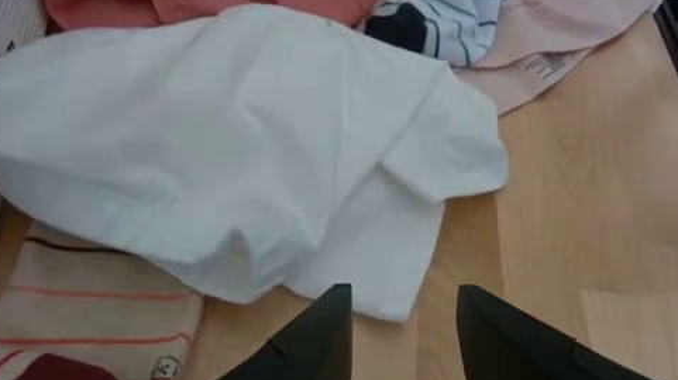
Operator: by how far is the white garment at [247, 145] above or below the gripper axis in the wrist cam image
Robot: Up: 24 mm.
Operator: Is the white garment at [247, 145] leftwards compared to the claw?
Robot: Yes.
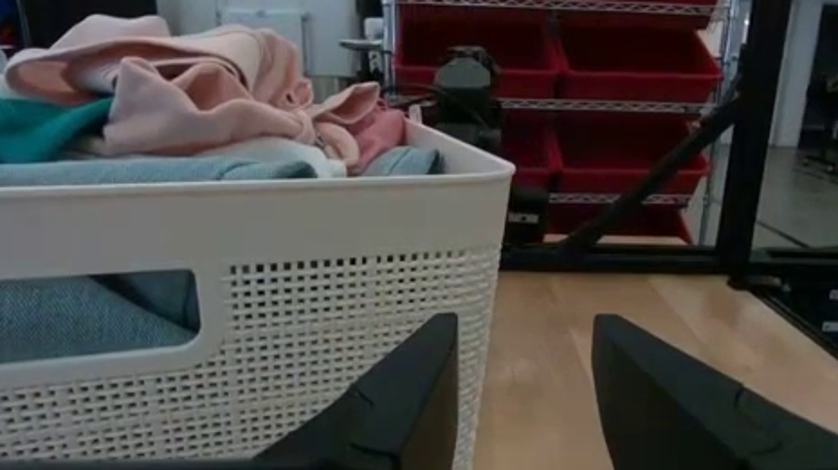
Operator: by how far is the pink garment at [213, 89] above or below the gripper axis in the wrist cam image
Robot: Up: 33 mm.
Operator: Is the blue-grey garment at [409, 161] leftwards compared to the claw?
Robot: Yes.
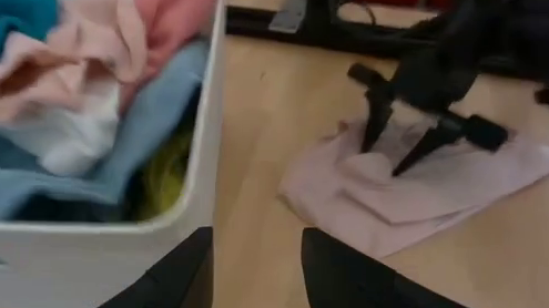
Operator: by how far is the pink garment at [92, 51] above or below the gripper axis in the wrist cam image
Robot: Up: 57 mm.
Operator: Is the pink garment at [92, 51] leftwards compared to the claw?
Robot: Yes.
